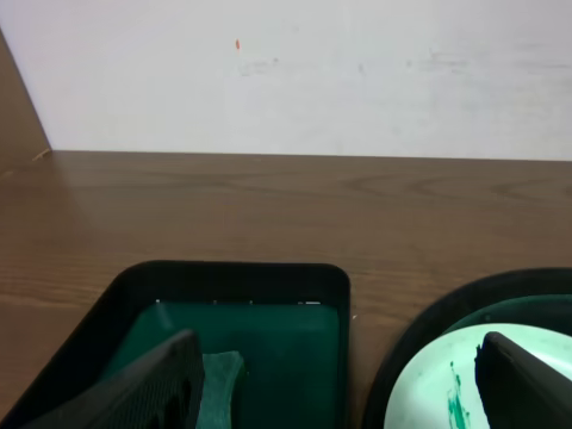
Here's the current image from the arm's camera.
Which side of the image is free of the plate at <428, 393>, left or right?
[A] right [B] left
B
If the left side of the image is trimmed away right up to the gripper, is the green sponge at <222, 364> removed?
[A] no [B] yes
B
